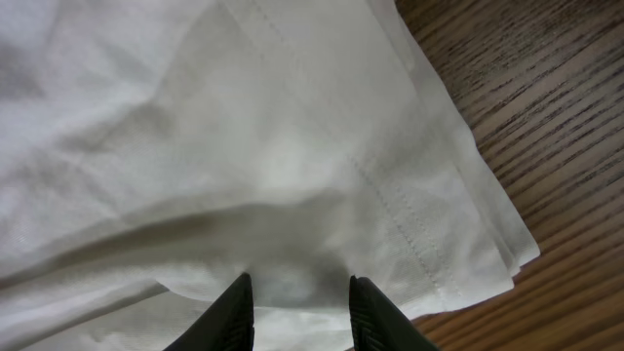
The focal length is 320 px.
pixel (x=346, y=83) z-depth ... 9.9 centimetres
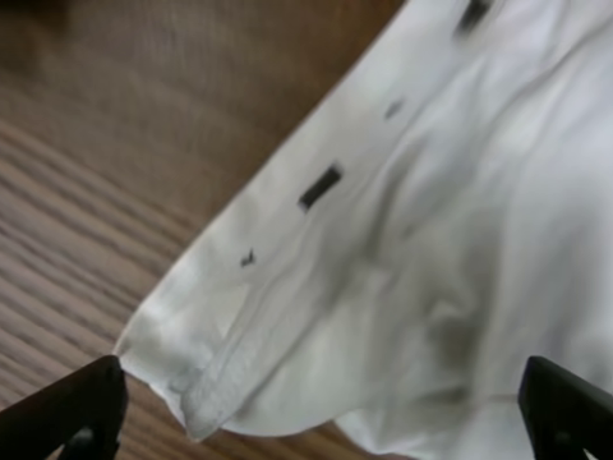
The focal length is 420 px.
pixel (x=455, y=352) z-depth ... 12.1 centimetres
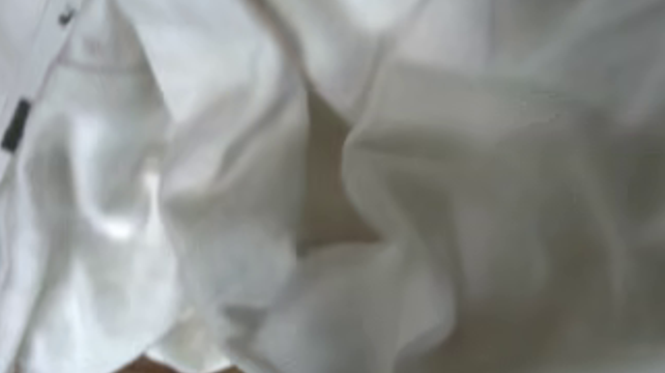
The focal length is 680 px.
pixel (x=452, y=52) z-depth ... 14.0 centimetres
